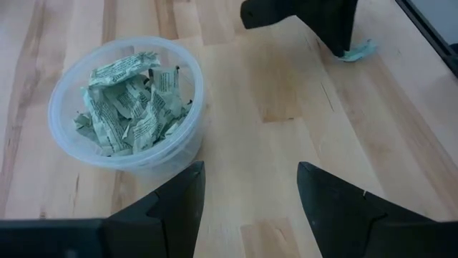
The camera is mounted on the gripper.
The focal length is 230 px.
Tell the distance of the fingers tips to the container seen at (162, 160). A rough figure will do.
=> approx. 7 centimeters
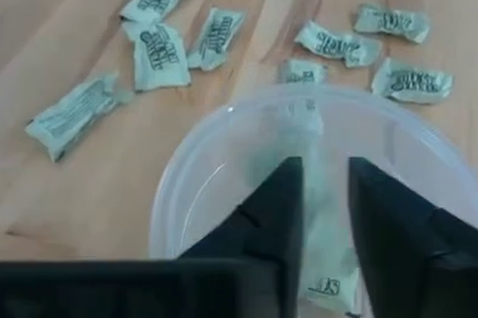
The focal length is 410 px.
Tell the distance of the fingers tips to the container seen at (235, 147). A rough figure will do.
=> approx. 4 centimeters
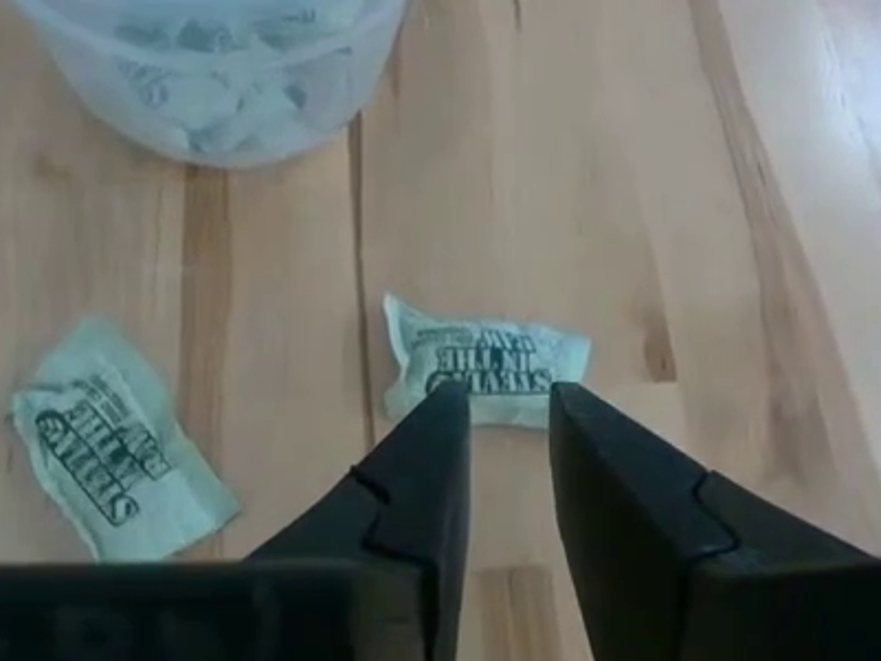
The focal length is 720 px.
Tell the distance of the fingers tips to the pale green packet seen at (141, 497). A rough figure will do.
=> approx. 10 centimeters
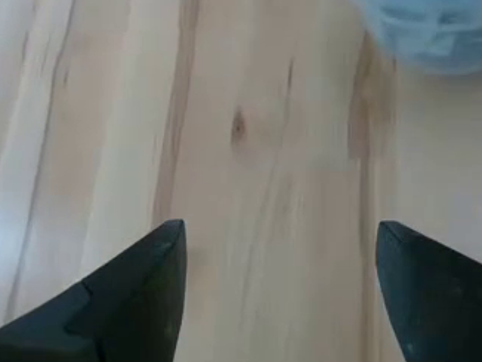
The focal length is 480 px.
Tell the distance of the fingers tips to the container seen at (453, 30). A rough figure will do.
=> approx. 11 centimeters
